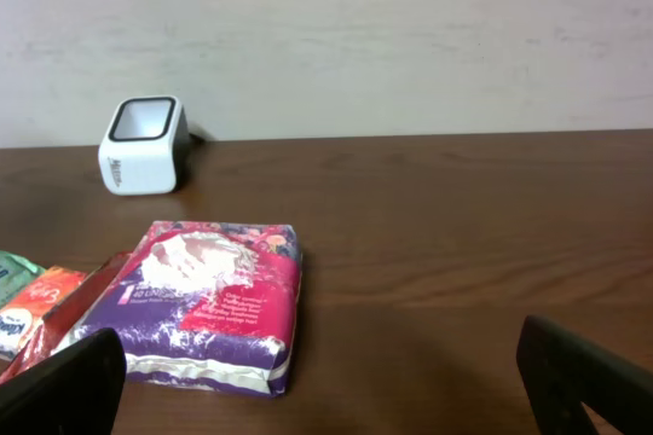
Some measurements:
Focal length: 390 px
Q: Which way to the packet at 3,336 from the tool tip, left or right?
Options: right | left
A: left
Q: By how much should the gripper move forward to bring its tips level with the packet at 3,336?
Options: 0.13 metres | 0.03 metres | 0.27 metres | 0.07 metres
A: 0.13 metres
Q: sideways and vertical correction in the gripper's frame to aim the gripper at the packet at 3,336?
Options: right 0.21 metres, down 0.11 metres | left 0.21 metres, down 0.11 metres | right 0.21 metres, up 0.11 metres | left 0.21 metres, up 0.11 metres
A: left 0.21 metres, down 0.11 metres
